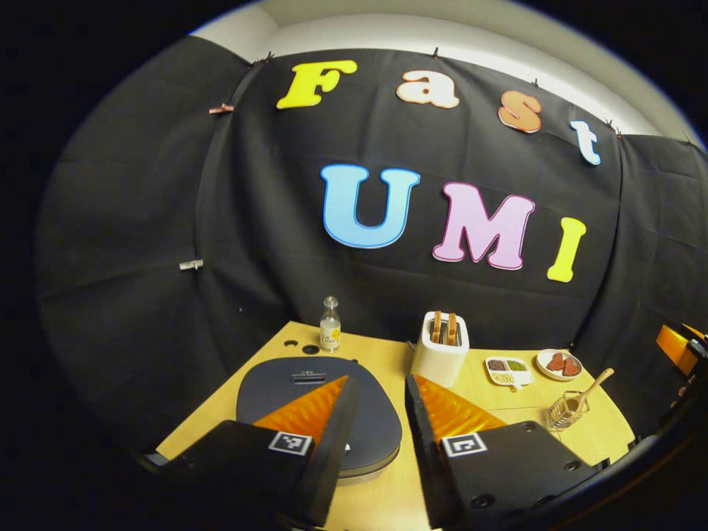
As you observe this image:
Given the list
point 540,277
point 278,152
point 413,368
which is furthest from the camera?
point 278,152

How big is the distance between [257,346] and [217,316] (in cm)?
24.4

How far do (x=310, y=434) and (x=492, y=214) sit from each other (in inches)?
32.34

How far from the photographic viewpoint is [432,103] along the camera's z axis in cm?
63.6

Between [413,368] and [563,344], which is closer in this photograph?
[413,368]

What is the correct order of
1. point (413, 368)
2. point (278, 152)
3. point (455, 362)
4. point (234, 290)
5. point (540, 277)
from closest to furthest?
1. point (455, 362)
2. point (413, 368)
3. point (540, 277)
4. point (278, 152)
5. point (234, 290)

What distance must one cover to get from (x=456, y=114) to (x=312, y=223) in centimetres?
70.3

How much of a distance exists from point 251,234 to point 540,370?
1190 mm

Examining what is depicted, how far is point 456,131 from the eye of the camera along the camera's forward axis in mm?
647

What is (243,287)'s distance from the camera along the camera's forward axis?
0.90 m

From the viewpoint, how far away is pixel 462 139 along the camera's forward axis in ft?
2.12

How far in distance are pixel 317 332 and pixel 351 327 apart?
0.13 meters

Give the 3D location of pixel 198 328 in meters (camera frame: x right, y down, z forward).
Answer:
(-0.683, 0.298, 0.830)

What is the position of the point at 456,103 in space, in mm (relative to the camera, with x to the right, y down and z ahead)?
(347, -682, 608)

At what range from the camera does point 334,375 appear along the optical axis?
0.35 m

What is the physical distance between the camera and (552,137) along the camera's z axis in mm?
536

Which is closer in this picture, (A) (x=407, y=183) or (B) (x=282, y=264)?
(A) (x=407, y=183)

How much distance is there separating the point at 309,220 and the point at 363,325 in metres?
0.47

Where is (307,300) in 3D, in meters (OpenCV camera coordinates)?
(-0.177, 0.147, 0.863)

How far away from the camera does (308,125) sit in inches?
29.47

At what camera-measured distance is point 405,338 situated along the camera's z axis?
2.681ft

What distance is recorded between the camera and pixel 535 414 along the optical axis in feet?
1.13

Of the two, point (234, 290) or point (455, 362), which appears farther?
point (234, 290)
